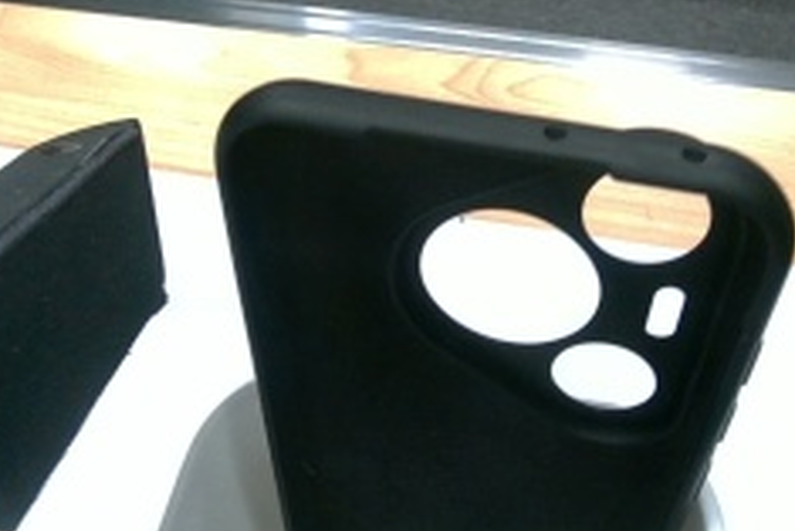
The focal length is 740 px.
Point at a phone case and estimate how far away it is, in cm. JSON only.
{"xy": [451, 465], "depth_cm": 13.4}
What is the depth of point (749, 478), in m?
0.22
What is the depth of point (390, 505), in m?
0.14
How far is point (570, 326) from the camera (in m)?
0.24
